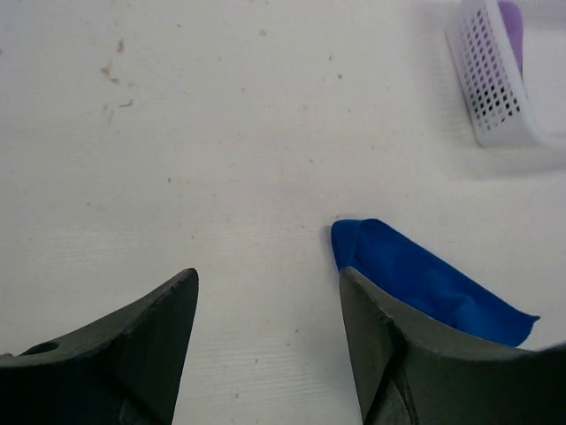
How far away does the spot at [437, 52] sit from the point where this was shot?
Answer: Approx. 493 millimeters.
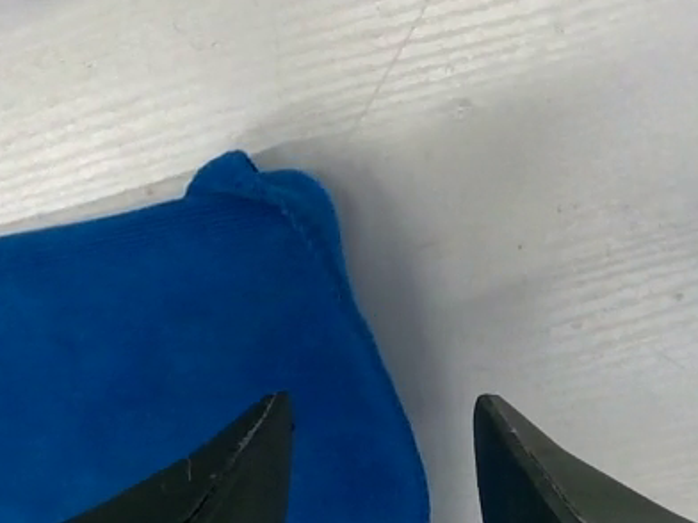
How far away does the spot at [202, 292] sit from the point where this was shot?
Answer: Approx. 204 millimeters.
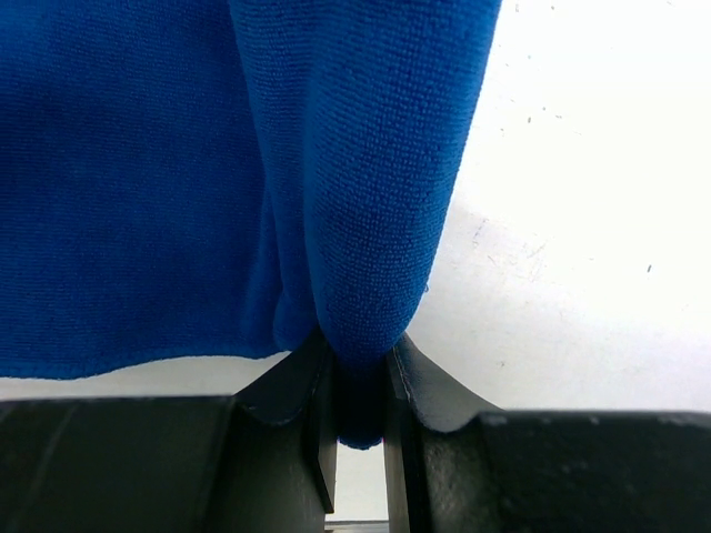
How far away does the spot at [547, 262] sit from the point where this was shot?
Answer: Approx. 209 millimeters.
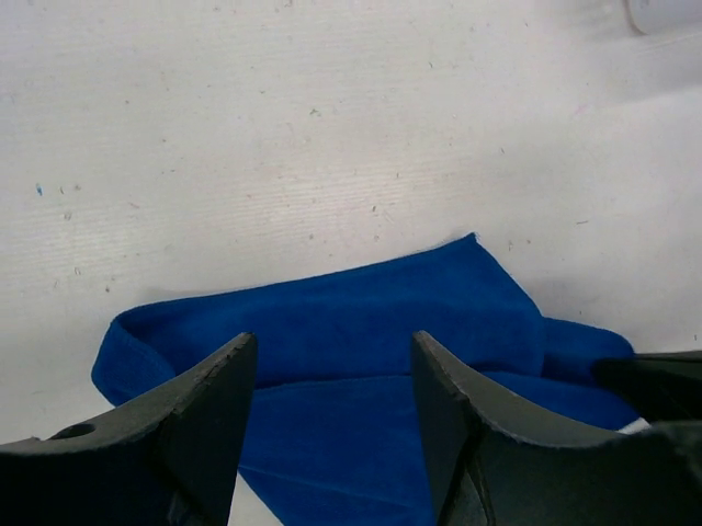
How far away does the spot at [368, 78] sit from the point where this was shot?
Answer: Approx. 271 millimeters.
